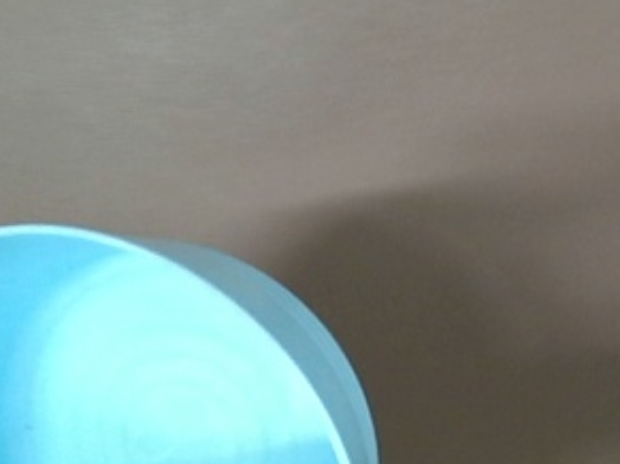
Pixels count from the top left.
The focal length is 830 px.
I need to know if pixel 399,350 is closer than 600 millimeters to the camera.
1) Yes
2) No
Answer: 1
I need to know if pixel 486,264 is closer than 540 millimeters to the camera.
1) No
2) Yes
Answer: 2
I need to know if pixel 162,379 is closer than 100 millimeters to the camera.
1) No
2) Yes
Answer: 1
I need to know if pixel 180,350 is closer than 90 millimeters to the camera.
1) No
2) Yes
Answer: 1
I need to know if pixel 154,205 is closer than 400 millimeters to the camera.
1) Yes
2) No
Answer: 1
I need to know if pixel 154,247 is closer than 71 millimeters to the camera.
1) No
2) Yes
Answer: 1
